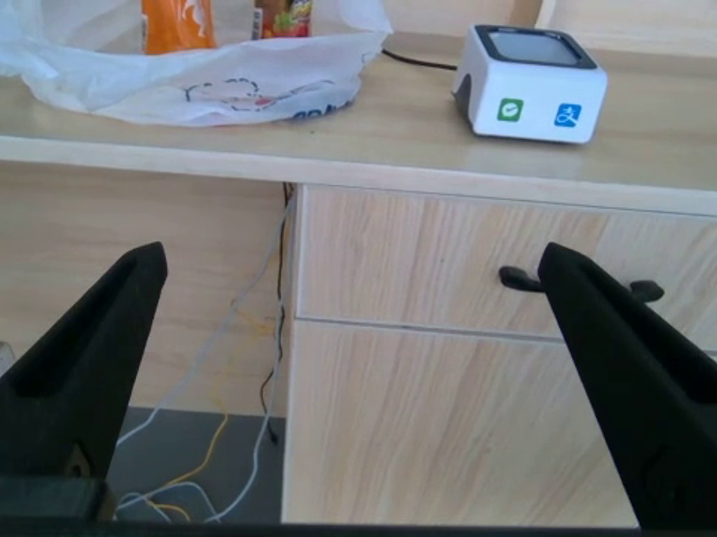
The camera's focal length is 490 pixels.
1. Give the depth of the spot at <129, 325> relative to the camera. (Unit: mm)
100 mm
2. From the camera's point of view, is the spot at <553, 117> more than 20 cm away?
yes
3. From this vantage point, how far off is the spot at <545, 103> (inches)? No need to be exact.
16 in
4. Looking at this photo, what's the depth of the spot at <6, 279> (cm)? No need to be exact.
99 cm
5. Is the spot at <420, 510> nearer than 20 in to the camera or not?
no
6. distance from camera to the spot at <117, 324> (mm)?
93 mm
